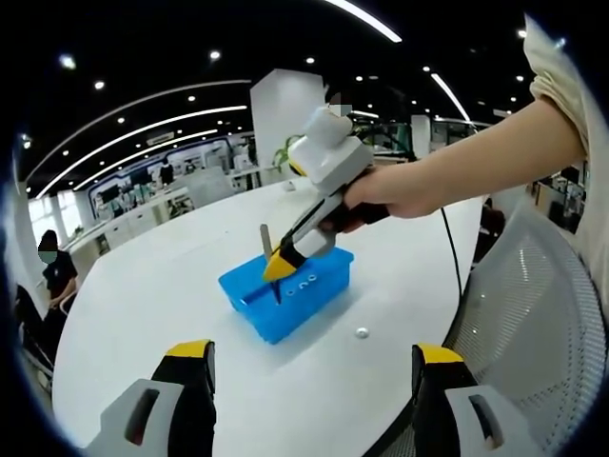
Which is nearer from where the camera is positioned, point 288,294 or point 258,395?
point 258,395

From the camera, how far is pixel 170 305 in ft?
0.958

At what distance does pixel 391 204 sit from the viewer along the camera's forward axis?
198 millimetres

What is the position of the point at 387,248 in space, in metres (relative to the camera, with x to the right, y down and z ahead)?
(0.148, -0.001, 0.401)

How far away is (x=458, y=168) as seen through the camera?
5.38 inches

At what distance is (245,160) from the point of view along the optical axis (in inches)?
124.55

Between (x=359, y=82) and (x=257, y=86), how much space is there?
196.0cm

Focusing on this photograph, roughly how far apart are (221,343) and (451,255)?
1.428ft

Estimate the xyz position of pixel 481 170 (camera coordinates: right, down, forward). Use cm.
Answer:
(14.9, -7.0, 12.5)

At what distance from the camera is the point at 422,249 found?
0.379 m

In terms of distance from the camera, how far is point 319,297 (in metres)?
0.260

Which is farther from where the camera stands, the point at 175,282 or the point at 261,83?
the point at 261,83

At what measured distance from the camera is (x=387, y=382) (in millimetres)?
164

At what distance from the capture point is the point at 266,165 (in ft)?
10.415

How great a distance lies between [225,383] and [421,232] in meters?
0.491

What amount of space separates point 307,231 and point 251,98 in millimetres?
3963

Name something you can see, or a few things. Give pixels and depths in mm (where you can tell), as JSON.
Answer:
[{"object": "white table", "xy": [152, 285], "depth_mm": 352}, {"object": "blue container", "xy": [285, 299]}]

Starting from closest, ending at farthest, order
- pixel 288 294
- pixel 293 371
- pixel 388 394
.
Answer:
pixel 388 394 < pixel 293 371 < pixel 288 294
